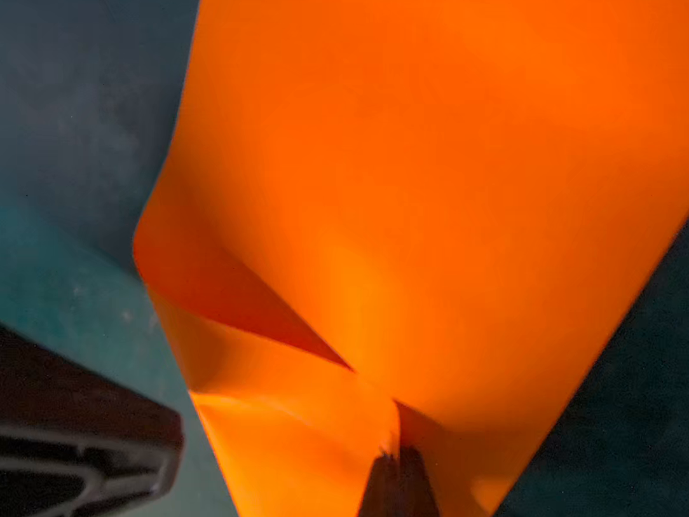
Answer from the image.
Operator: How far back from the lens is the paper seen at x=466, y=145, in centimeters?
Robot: About 7.0 centimeters.
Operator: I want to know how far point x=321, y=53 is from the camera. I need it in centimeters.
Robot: Approximately 7.8 centimeters.
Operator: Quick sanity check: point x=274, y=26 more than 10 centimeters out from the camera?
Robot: no
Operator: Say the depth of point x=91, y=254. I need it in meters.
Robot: 0.133 meters.
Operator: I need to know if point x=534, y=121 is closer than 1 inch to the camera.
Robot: no
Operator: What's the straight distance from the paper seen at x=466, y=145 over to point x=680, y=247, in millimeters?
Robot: Approximately 37 millimeters.
